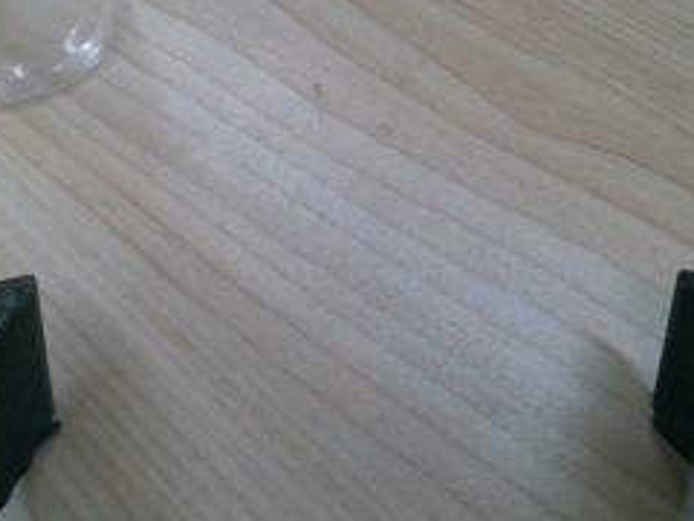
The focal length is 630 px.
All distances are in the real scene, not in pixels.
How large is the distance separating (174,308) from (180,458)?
0.94 inches

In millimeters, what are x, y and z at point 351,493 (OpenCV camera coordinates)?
(0, 33, 91)

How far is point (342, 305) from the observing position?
0.340ft

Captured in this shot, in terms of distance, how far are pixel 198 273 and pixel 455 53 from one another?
7.0 cm

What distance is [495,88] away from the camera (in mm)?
126

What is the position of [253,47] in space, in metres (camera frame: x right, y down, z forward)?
(-0.019, -0.044, 0.127)

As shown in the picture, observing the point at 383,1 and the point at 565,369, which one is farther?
the point at 383,1

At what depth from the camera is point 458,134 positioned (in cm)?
12.0

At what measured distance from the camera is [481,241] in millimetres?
111

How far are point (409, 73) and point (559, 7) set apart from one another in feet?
0.13

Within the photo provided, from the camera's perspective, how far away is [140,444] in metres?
0.09

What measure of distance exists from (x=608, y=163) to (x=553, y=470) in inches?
2.26

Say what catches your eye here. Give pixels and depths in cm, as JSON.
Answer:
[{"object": "cup", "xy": [13, 21], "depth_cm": 12.6}]

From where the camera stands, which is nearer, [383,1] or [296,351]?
[296,351]

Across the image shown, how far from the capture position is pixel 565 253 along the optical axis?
111 mm

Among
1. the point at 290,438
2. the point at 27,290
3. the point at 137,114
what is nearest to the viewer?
the point at 27,290

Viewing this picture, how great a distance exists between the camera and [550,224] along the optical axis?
0.370 ft

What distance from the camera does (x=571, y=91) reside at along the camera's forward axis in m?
0.13
